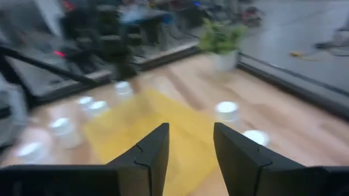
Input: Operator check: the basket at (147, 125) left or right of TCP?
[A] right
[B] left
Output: B
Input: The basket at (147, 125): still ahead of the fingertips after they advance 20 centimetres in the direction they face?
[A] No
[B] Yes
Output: B
